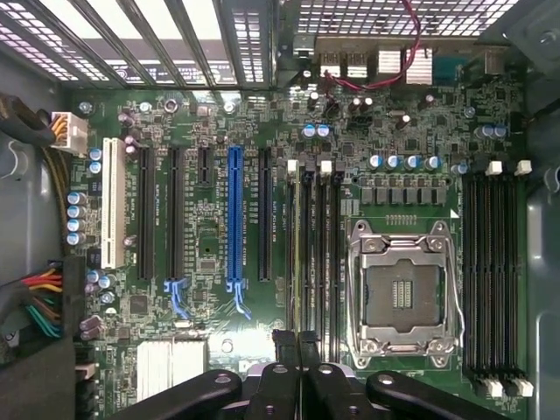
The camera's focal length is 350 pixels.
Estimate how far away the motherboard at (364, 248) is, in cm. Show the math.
Real size ≈ 31.7 cm
Endpoints: (73, 251), (523, 247)
Size in pixels = √((523 − 73)² + (251 − 247)²) = 450 px
Distance = focal length × real size / size in pixels = 350 × 31.7 / 450 = 24.7 cm
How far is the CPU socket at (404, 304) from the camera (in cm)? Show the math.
Real size ≈ 8.3 cm
Endpoints: (404, 235), (405, 355)
Size in pixels = √((405 − 404)² + (355 − 235)²) = 120 px
Distance = focal length × real size / size in pixels = 350 × 8.3 / 120 = 24.2 cm
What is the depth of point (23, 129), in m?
0.182
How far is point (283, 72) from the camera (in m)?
0.240
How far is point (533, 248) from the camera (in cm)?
24.2
